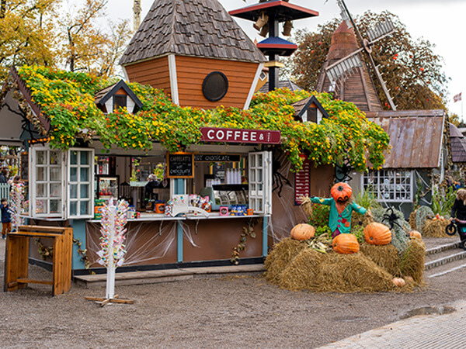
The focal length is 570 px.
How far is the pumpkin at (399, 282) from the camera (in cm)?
935.9
